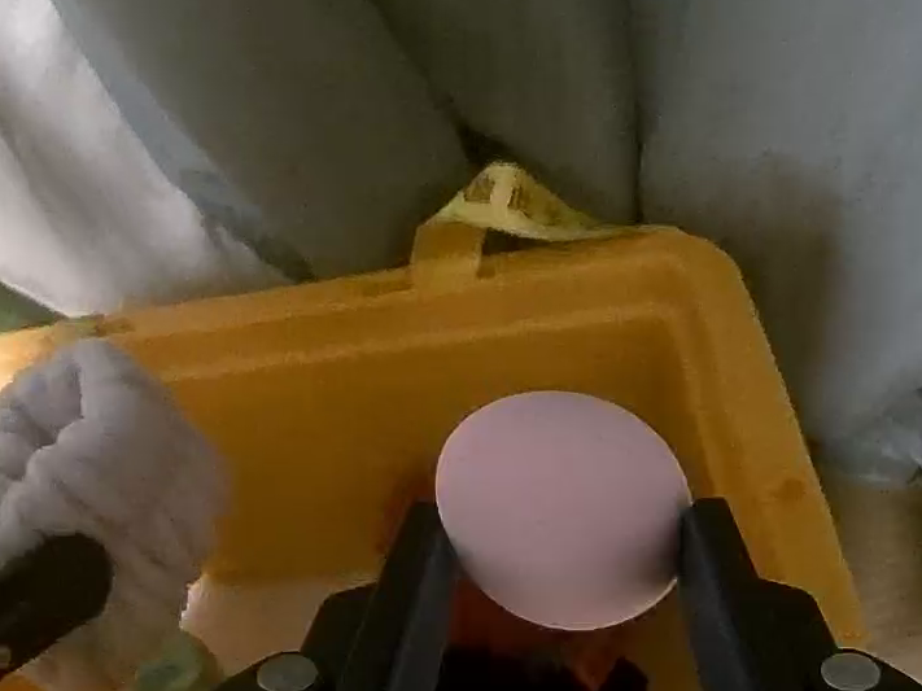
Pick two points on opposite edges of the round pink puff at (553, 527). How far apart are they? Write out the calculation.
Physical span ≈ 3.4 cm
Opposite edges: (530, 623), (587, 394)
Apparent span = √((587 - 530)² + (623 - 394)²) = 236 px
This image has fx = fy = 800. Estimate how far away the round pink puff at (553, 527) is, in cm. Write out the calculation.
Distance from the camera = focal length × physical span / apparent span = 800 × 3.4 / 236 = 11.5 cm
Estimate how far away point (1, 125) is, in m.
0.23
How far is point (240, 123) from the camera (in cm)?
20.9
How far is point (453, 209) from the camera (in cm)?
21.3
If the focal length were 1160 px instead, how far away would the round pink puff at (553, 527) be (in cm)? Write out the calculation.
Distance from the camera = focal length × physical span / apparent span = 1160 × 3.4 / 236 = 16.7 cm
